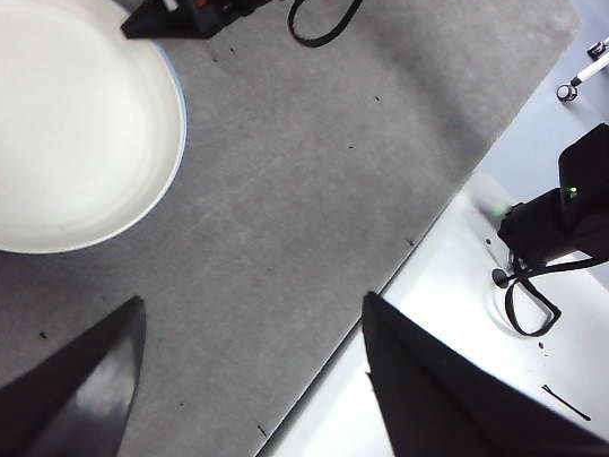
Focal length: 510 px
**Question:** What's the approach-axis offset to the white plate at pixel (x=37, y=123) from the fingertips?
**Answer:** roughly 23.0 centimetres

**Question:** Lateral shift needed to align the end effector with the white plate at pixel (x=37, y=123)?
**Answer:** left: 14.6 centimetres

